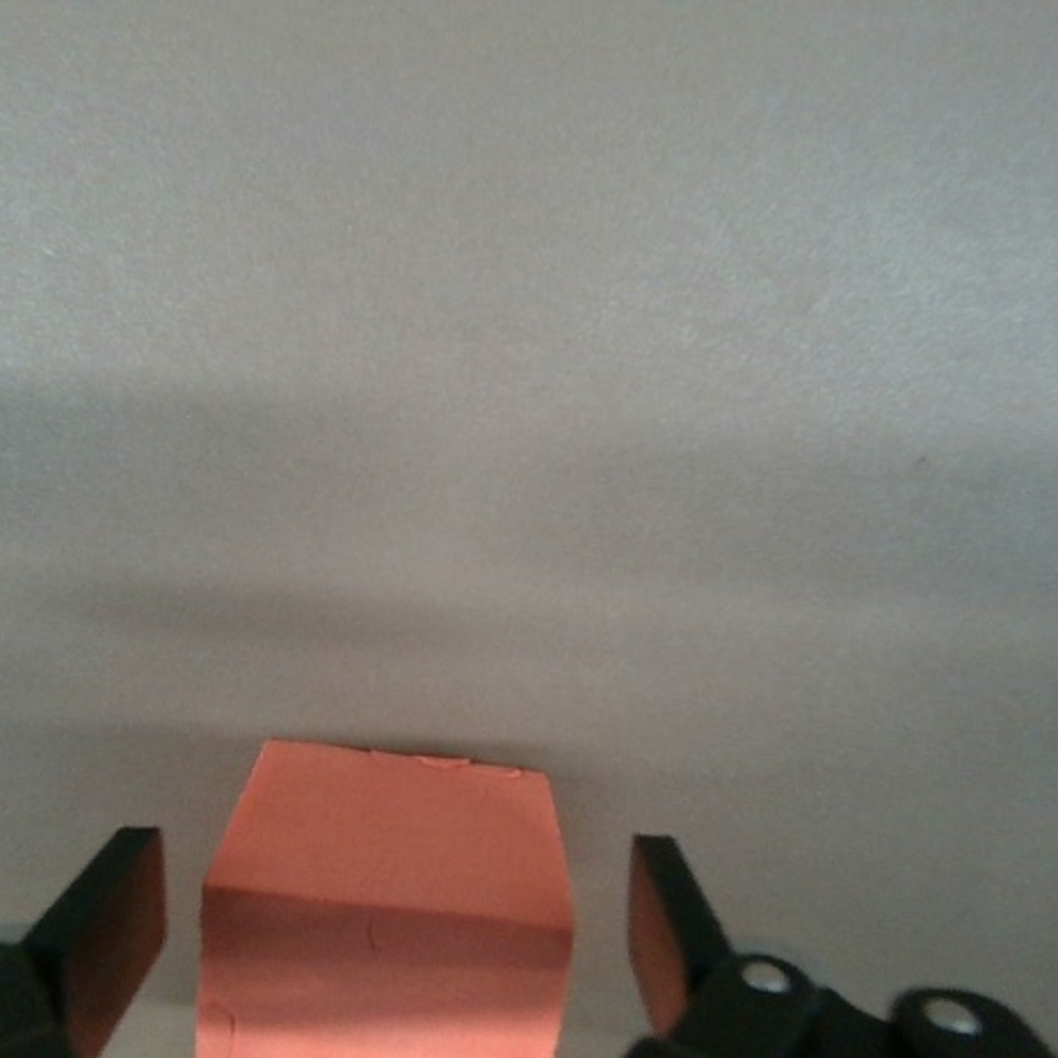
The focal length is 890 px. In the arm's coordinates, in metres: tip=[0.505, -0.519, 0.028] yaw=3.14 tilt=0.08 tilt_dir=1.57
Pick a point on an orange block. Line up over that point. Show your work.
Orange block: at (389, 906)
Going straight down, the gripper lands at: (397, 893)
Error right in the picture ≈ 0.000 m
Error up in the picture ≈ 0.010 m
Picture right, in the arm's axes = (cos(yaw), sin(yaw)) = (cos(3.14), sin(3.14)) = (-1.000, 0.002)
Picture up, in the arm's axes = (-sin(yaw), cos(yaw)) = (-0.002, -1.000)
Move = error right × picture right + error up × picture up = 0.000 × (-1.000, 0.002) + 0.010 × (-0.002, -1.000) = (0.000, -0.010) m
Goal = tip + move = (0.505, -0.519) + (0.000, -0.010) = (0.505, -0.529) m
Length of the move = √(0.000² + (-0.010)²) = 0.010 m
Lined up already (within 0.02 m)? 0.010 < 0.02, so yes
